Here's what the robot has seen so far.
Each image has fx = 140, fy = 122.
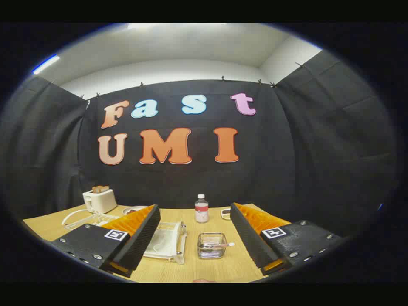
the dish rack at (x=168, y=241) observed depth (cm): 38.0
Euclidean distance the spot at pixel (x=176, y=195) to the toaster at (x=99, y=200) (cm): 46.8
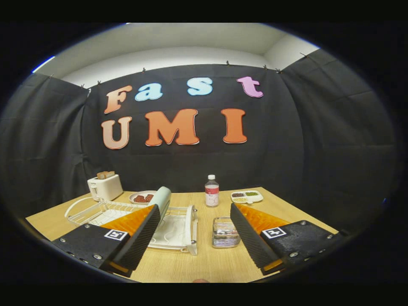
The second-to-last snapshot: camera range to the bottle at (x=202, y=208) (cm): 55.5
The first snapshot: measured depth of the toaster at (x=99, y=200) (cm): 52.9
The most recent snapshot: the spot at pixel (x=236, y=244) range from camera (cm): 28.1
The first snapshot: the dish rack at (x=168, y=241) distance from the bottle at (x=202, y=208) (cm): 22.5
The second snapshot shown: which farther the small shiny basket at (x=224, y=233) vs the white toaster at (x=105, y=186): white toaster
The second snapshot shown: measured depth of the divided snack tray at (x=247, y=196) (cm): 65.2
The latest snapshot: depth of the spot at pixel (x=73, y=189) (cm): 67.6
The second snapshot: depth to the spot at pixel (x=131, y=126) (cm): 84.9
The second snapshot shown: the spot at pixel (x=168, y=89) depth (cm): 86.0
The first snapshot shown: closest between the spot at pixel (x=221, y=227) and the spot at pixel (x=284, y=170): spot at pixel (x=221, y=227)
